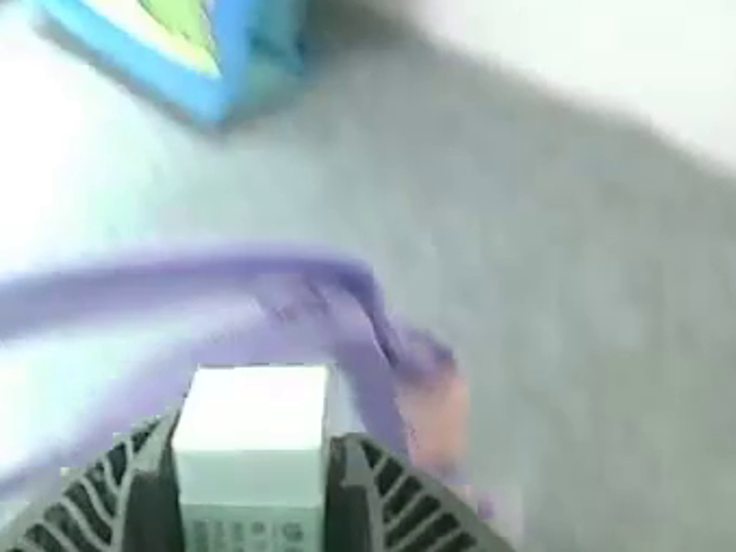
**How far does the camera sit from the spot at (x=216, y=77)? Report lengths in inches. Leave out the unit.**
20.8

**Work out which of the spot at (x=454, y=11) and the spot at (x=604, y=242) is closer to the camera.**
spot at (x=604, y=242)

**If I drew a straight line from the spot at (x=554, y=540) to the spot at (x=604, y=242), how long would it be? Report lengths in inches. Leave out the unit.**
6.2

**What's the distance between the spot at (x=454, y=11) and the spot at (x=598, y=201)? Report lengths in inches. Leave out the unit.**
5.9

